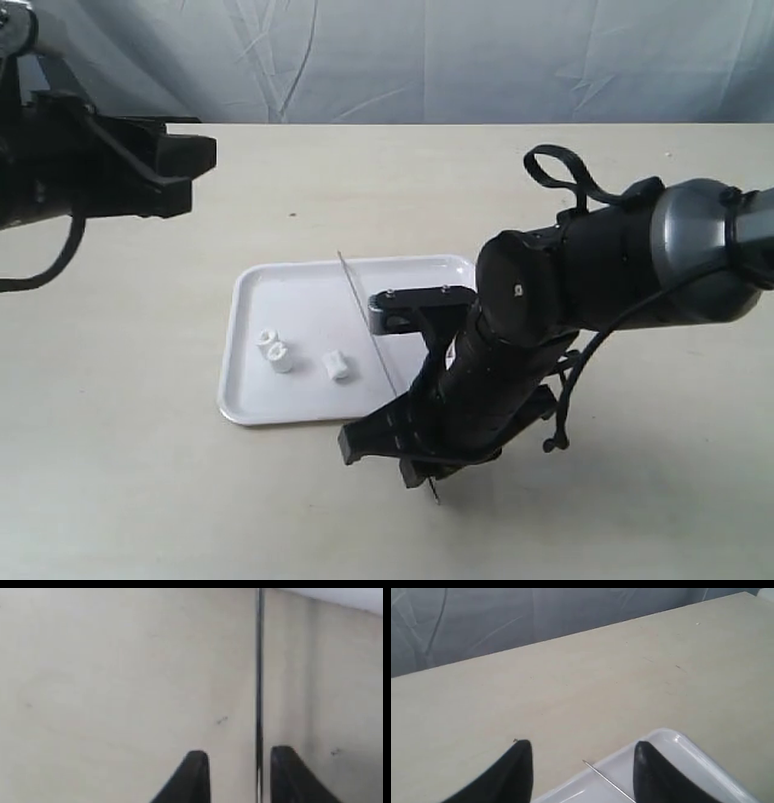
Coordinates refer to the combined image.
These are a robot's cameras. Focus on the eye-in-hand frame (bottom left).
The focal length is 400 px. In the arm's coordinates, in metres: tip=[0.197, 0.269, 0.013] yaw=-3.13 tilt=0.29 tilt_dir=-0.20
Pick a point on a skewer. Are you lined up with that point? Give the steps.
Skewer: pixel (259, 654)
Spot straight below the gripper: (256, 751)
Gap right in the image ≈ -0.001 m
Gap up in the image ≈ 0.033 m
Image right, in the arm's axes = (cos(yaw), sin(yaw)) = (cos(-3.13), sin(-3.13)) = (-1.000, -0.012)
Image up, in the arm's axes = (-sin(yaw), cos(yaw)) = (0.012, -1.000)
Move = gap right × image right + gap up × image up = -0.001 × (-1.000, -0.012) + 0.033 × (0.012, -1.000) = (0.001, -0.033) m
New position = tip + move = (0.197, 0.269) + (0.001, -0.033) = (0.198, 0.236) m
Distance to move = √(0.001² + (-0.033)²) = 0.033 m
Lined up (within 0.02 m)? 0.033 ≥ 0.02, so no
